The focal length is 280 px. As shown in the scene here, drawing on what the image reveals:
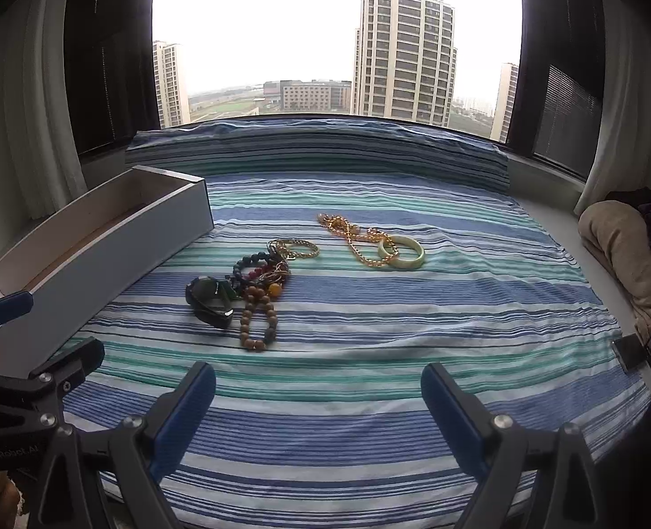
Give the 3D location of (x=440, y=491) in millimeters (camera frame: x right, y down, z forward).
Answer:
(107, 201, 167)

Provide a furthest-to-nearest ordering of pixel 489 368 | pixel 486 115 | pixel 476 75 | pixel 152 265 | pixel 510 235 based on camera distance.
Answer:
pixel 486 115
pixel 476 75
pixel 510 235
pixel 152 265
pixel 489 368

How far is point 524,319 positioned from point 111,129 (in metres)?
1.334

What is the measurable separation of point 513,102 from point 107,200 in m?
1.293

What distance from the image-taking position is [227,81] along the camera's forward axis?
0.711 meters

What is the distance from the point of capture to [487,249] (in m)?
0.467

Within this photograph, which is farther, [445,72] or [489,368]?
[445,72]

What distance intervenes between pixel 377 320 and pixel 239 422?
0.200m

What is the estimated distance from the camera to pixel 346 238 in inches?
18.29

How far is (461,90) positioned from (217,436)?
1.072 m

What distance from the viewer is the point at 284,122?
699mm

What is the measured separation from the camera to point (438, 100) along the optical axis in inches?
29.34

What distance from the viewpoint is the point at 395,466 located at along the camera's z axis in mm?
192

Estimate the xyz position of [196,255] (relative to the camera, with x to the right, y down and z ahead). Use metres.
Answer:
(-0.214, -0.018, 0.422)

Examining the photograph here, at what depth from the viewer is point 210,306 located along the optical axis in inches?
13.05

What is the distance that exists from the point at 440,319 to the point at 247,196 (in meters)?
0.468

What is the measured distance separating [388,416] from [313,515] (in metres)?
0.121

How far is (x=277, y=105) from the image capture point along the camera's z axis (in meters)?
0.776

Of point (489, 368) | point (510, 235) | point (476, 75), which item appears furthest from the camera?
point (476, 75)

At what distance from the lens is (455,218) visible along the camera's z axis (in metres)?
0.553

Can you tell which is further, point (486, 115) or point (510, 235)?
point (486, 115)

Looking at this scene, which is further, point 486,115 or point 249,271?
point 486,115

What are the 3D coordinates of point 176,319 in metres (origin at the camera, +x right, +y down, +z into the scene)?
(-0.195, 0.070, 0.317)
